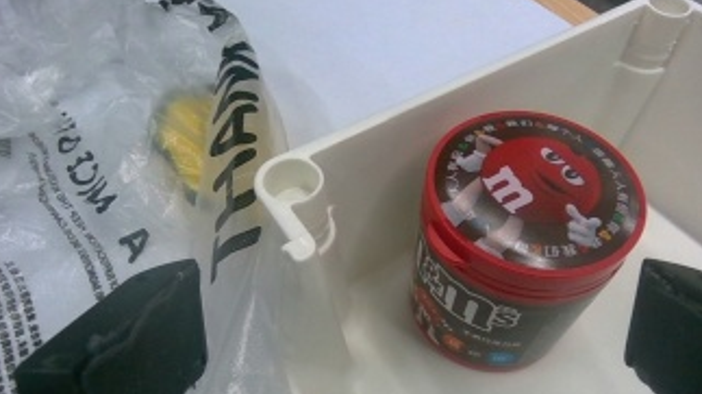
The tub @ 524,242 measures 5.5cm across.
Looking through the camera, the tub @ 524,242 is about 12.6cm away.
The physical length of the tub @ 524,242 comes to roughly 9.0cm.
The camera sees the bag @ 33,188 at a depth of 21.0cm.
